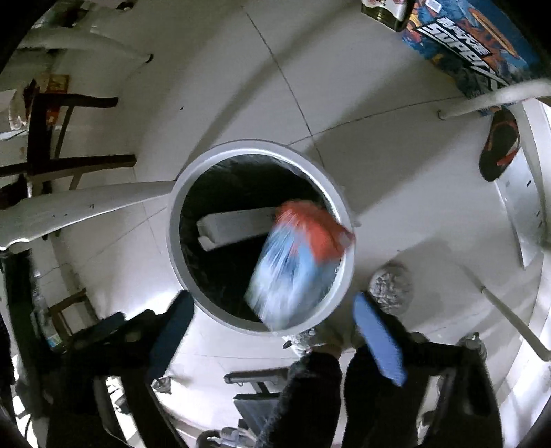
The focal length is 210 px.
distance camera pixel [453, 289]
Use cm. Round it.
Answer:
40 cm or so.
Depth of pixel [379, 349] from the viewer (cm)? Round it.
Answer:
8 cm, roughly.
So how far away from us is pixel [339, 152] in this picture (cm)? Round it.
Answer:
Looks like 43 cm.
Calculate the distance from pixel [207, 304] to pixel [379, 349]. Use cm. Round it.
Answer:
About 26 cm.
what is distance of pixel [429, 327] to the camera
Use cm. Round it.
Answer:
Close to 44 cm.
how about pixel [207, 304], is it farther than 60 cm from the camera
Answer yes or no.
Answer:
No
